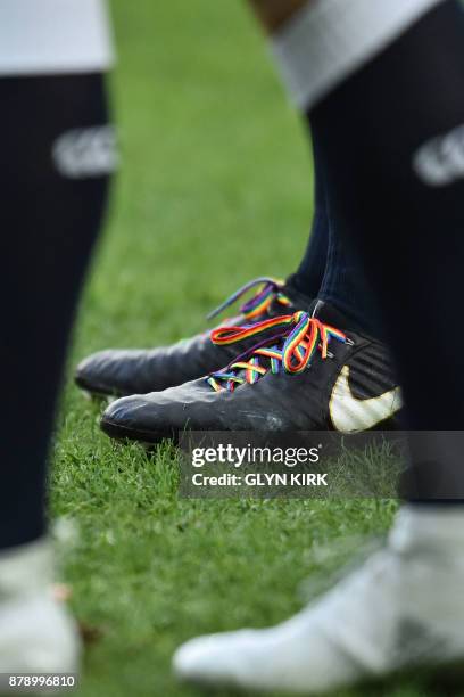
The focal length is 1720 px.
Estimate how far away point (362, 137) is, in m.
1.217
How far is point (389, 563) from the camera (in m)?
1.262
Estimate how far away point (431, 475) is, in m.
1.269
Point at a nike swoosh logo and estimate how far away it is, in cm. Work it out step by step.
Location: (359, 409)
Edge pixels: (329, 404), (399, 408)
Apparent size = sqrt((399 - 329)^2 + (408 - 404)^2) = 70 px
Real size ≈ 7.1 cm
Distance = focal length * real size / apparent size = 1720 * 7.1 / 70 = 174.5 cm
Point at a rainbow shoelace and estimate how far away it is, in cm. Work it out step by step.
Location: (273, 349)
Edge pixels: (206, 378), (338, 329)
Apparent size = sqrt((338 - 206)^2 + (378 - 329)^2) = 141 px
Real size ≈ 14.2 cm
Distance = focal length * real size / apparent size = 1720 * 14.2 / 141 = 173.2 cm
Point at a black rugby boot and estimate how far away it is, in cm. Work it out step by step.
Location: (274, 385)
Edge pixels: (104, 417), (390, 362)
Apparent size = sqrt((390 - 104)^2 + (417 - 362)^2) = 291 px
Real size ≈ 29.2 cm
Distance = focal length * real size / apparent size = 1720 * 29.2 / 291 = 172.6 cm
